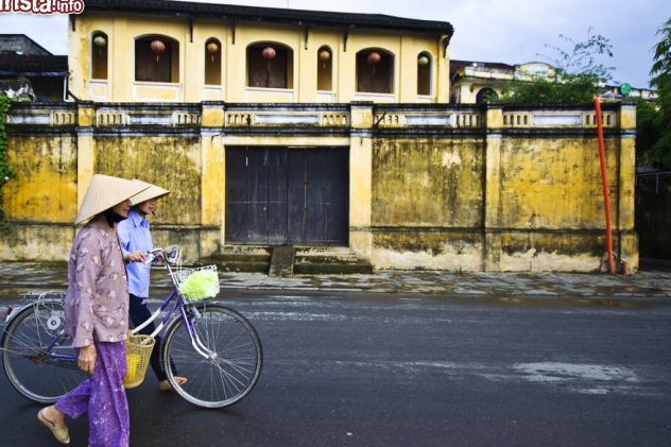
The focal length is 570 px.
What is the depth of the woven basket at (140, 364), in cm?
422.7
